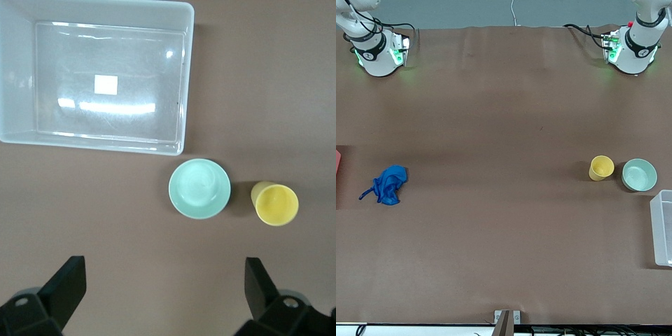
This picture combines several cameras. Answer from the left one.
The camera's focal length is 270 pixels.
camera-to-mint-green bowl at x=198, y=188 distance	0.566 meters.
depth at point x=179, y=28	0.506 meters.
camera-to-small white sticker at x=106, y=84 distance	0.546 meters.
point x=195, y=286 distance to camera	0.605 meters.
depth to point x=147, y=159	0.566 meters.
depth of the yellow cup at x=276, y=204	0.532 meters.
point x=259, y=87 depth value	0.527 meters.
